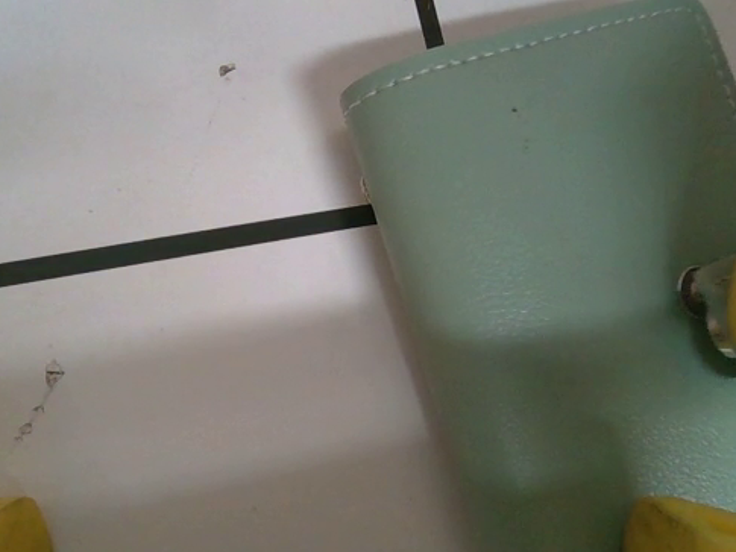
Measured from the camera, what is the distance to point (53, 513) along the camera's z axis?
0.089 m

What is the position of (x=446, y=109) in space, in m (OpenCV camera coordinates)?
(0.013, -0.027, 0.100)

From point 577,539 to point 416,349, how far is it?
4.0 cm

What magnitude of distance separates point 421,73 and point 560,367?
52 millimetres

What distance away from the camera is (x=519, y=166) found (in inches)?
3.93

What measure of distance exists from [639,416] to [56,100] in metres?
0.111

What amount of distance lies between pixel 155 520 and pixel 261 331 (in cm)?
3.5

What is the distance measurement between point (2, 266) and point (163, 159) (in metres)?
0.032

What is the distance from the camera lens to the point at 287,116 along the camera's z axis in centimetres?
11.2

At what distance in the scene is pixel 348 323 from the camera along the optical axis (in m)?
0.107

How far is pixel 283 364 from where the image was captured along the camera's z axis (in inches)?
4.04

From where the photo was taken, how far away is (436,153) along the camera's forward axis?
0.323 feet

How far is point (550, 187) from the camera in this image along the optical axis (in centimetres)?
10.0

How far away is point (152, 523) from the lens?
0.304 ft

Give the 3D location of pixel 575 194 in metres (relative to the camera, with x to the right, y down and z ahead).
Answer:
(0.033, -0.013, 0.100)

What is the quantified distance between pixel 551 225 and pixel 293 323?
4.6cm

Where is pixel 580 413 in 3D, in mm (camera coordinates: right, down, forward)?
(33, 22, 95)

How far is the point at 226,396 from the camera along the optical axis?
0.326 ft
